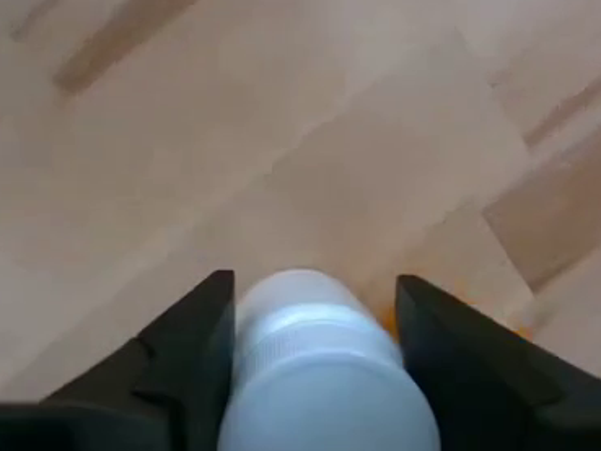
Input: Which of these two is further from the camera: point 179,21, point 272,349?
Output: Point 179,21.
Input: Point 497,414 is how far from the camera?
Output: 70 mm from the camera.
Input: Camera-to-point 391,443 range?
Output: 78 mm.
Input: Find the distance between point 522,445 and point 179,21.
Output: Best guess: 109 mm.
